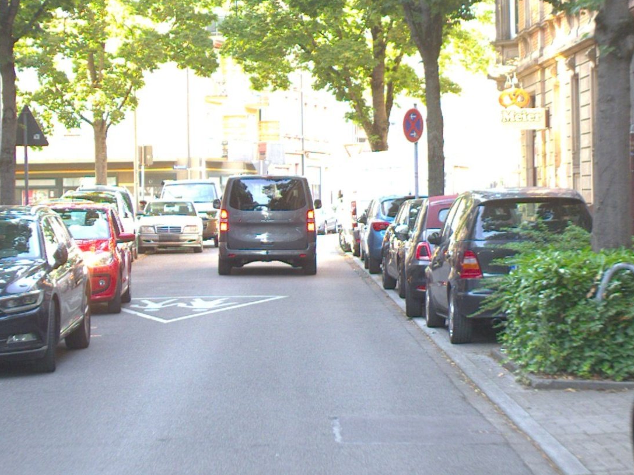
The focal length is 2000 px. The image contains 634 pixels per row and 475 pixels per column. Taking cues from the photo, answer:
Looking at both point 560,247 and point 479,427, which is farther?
point 560,247

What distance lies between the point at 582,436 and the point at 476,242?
737 centimetres

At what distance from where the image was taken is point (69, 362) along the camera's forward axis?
691 inches

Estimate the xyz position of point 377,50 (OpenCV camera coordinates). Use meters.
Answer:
(1.52, -4.65, 50.15)

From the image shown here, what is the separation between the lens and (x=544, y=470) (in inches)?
463

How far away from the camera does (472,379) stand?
57.7 feet

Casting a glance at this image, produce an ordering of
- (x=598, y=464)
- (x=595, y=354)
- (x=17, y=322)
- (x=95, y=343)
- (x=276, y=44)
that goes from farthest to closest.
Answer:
(x=276, y=44) → (x=95, y=343) → (x=17, y=322) → (x=595, y=354) → (x=598, y=464)

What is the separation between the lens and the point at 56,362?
56.6 feet

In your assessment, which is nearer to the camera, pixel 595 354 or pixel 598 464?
pixel 598 464

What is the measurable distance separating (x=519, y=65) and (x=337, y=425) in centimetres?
4102

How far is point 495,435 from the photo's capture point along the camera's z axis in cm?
1332

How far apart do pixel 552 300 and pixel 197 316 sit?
9.88 m

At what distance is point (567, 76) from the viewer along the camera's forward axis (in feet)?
152

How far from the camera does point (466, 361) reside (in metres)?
19.3

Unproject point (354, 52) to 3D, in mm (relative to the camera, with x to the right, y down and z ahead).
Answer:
(956, -4663, 50645)

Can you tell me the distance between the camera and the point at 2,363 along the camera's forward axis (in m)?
16.9

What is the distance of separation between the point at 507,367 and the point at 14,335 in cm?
447

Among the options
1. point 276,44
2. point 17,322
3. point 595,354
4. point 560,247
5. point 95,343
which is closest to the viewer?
point 595,354

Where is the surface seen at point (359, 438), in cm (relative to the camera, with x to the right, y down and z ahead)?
(28, 132, 1317)

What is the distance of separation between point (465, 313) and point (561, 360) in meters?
4.41

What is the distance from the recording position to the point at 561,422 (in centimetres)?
1397

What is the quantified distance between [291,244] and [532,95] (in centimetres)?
1305

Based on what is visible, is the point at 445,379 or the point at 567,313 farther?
the point at 445,379
